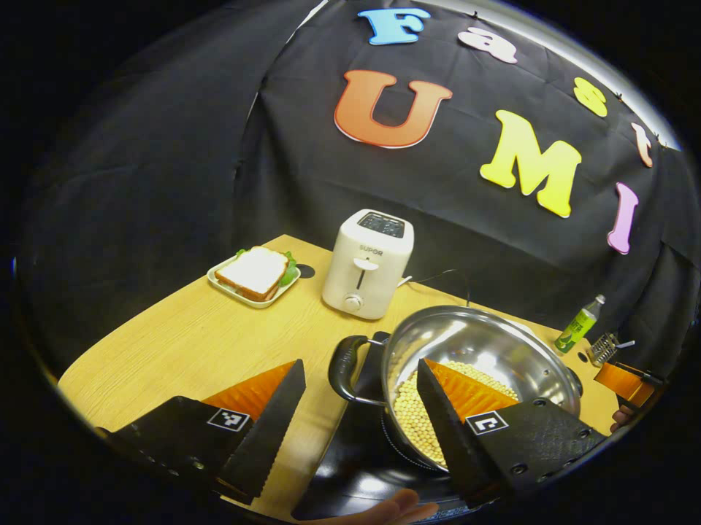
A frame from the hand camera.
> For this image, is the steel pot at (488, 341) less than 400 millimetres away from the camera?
Yes
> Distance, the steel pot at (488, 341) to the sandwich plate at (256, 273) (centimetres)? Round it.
36
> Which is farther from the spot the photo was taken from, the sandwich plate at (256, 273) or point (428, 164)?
point (428, 164)
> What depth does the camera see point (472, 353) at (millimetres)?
253
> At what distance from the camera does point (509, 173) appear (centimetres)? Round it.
50
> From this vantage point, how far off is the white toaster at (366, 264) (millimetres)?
329
